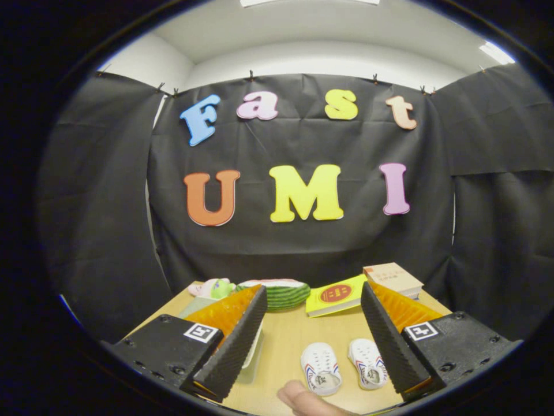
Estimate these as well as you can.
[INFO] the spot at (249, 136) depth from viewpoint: 87.3 centimetres
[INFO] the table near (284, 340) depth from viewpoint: 44.3 centimetres
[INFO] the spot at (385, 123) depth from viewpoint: 77.3 centimetres
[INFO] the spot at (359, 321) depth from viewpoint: 49.6 centimetres
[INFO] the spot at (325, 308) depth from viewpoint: 54.9 centimetres
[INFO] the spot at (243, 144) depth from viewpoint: 87.8 centimetres
